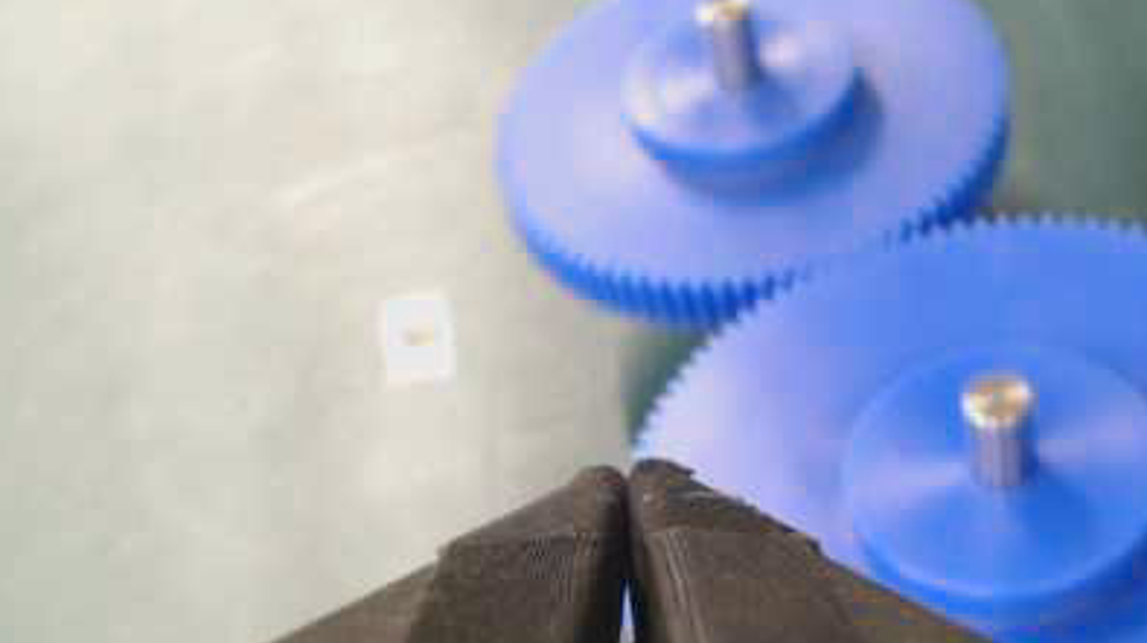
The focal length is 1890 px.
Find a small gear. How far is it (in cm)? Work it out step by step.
Position in the image: (735, 126)
Opposite edges: (516, 224), (984, 18)
Span in the image = sqrt((984 - 516)^2 + (224 - 18)^2) = 511 px
True span: about 12.2 cm
Distance from the camera = focal length * true span / span in the image = 1890 * 12.2 / 511 = 45.1 cm
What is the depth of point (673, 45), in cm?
45.1
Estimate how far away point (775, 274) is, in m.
0.408
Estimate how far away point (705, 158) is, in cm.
42.5
